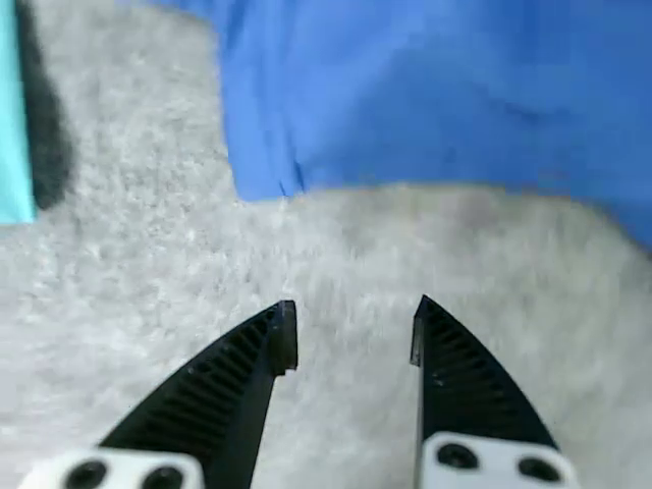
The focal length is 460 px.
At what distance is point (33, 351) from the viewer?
176 millimetres

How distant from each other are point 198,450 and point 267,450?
5.13 inches

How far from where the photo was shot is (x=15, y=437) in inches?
7.70

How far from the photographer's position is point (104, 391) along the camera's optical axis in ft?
0.60

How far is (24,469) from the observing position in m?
0.20

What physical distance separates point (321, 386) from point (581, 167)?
0.391 ft

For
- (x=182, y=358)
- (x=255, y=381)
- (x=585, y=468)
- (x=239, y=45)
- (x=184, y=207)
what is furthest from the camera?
(x=585, y=468)

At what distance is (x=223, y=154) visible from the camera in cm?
14.2

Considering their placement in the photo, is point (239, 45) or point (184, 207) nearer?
point (239, 45)

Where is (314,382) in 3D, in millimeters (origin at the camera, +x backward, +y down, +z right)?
(-182, 56, 0)

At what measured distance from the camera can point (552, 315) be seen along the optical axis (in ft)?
0.55

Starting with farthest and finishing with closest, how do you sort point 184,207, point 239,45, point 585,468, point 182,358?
point 585,468 > point 182,358 > point 184,207 > point 239,45

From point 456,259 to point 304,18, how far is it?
0.295ft

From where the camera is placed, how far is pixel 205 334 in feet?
0.56

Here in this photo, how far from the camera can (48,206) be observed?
0.490 ft

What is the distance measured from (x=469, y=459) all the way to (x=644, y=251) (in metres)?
0.12

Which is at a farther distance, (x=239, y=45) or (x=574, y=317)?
(x=574, y=317)

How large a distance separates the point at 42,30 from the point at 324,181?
0.09 metres

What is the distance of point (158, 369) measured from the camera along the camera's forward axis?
0.585 ft

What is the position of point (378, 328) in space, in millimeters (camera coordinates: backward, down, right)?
(-171, 33, 24)

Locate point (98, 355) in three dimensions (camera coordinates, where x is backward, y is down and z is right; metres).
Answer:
(-0.176, 0.044, -0.081)

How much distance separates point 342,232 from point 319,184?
0.02 meters
